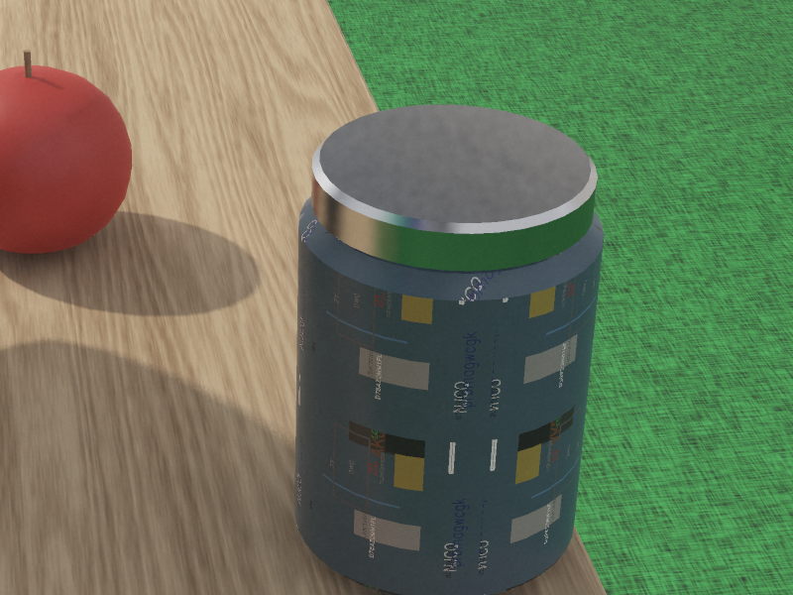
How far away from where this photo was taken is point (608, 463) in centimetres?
204.8

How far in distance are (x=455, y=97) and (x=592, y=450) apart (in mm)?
931

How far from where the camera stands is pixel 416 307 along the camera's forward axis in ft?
1.654

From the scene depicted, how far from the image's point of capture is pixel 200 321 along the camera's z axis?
692 millimetres

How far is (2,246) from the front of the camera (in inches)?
28.08

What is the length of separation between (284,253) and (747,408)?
148.7cm

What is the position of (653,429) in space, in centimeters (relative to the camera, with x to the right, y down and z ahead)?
(28.2, 14.5, 210.8)

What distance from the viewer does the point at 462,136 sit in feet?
1.780

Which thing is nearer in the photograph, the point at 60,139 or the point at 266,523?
the point at 266,523

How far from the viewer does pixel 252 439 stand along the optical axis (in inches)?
24.74

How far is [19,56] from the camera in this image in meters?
0.896

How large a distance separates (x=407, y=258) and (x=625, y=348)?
1.776 m

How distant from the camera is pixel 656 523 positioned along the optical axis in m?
1.959

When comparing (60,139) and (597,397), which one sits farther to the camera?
(597,397)

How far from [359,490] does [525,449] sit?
0.159 ft

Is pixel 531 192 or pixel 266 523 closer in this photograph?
pixel 531 192

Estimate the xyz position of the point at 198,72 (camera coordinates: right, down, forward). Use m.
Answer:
(-0.091, -0.104, 0.887)
